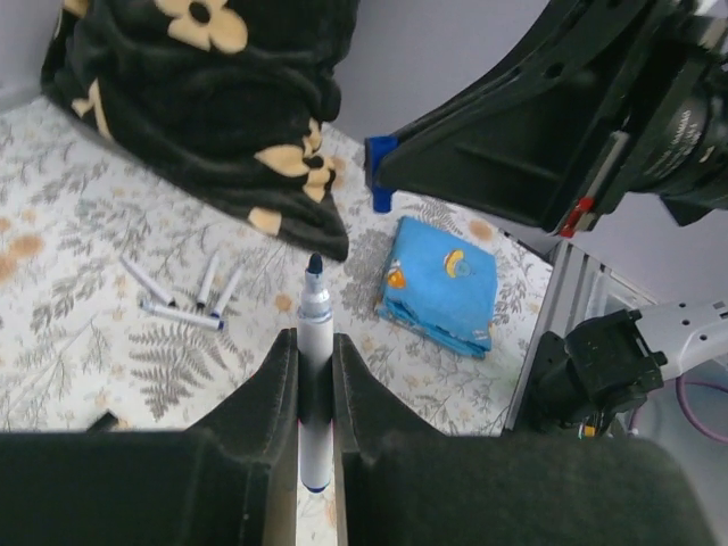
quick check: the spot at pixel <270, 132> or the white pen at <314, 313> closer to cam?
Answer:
white pen at <314, 313>
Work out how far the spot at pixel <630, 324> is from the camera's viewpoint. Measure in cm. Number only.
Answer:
48.7
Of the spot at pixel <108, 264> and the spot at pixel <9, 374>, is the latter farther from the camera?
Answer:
no
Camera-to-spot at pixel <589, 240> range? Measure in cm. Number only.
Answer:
80.5
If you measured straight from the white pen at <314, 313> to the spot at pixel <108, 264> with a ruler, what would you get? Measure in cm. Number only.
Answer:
45.9
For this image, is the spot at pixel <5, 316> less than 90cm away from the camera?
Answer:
yes
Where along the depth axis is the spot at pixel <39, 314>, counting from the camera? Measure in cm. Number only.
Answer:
43.7
